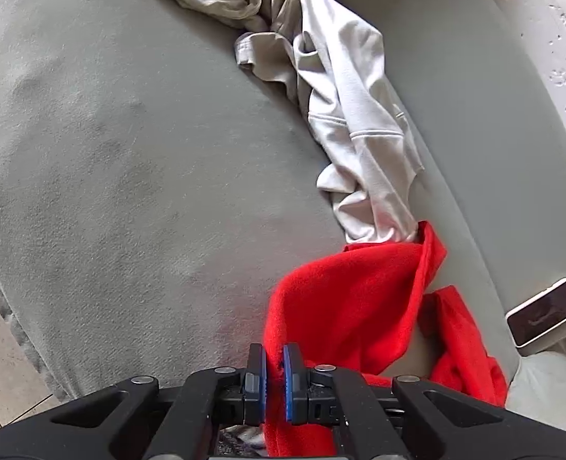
camera range to the point at (x=283, y=219): 27.7cm.
depth to the point at (x=157, y=107): 22.5cm.
depth to the point at (x=428, y=394): 8.7cm.
the point at (x=442, y=50) distance from lens: 59.6cm.
Distance (the point at (x=283, y=219), the point at (x=442, y=50)): 53.7cm.
the point at (x=528, y=218) distance to camera: 60.8cm.
